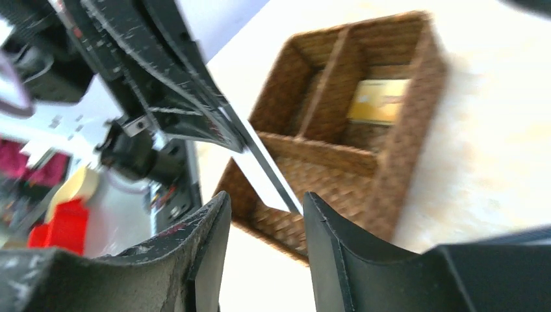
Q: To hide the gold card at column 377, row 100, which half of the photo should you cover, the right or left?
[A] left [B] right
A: B
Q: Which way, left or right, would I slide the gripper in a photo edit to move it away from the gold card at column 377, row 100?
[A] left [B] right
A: A
